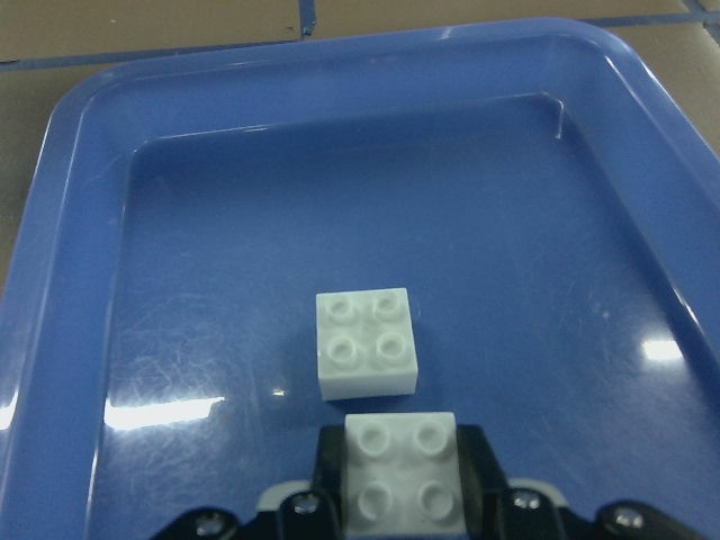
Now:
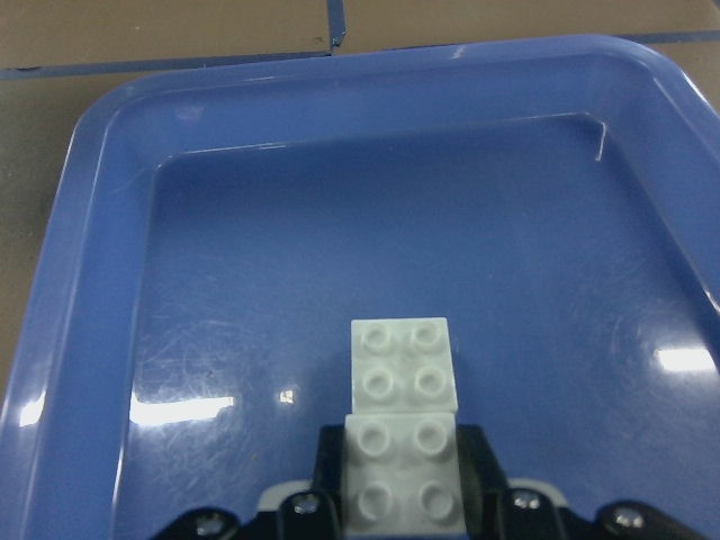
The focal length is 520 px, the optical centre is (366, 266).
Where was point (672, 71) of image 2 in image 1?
[625, 53]
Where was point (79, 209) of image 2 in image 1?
[56, 190]
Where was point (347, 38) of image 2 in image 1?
[316, 27]
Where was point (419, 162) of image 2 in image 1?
[385, 143]
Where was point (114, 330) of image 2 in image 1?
[92, 304]
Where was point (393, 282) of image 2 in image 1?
[360, 255]
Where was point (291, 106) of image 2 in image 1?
[262, 91]
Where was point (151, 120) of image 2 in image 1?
[126, 107]
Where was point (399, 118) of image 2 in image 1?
[367, 101]
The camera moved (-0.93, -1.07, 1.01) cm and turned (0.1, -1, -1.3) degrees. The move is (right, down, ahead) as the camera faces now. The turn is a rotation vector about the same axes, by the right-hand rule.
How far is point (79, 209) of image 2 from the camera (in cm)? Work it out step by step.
Same point in image 1: (56, 190)
Lens distortion: small
Without the rotation = (56, 190) rotated by (-0.1, 1, 1.3) degrees = (70, 185)
Disparity in y = 185 - 209 = -24 px
Pixels from centre = 185 - 266 = -81 px
Depth = (focal length · move down - pixels from centre · move ahead) / disparity = (520 · (-1.07) - (-81) · 1.01) / (-24) = (-556.4 - (-81.81)) / (-24) = -474.59 / (-24) = 19.8 cm
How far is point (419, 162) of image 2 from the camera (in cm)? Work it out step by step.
Same point in image 1: (385, 143)
Lens distortion: small
Without the rotation = (385, 143) rotated by (-0.1, 1, 1.3) degrees = (397, 144)
Disparity in x = 397 - 419 = -22 px
Pixels from centre = 397 - 366 = 31 px
Depth = (focal length · move right - pixels from centre · move ahead) / disparity = (520 · (-0.93) - 31 · 1.01) / (-22) = (-483.6 - 31.31) / (-22) = -514.91 / (-22) = 23.4 cm
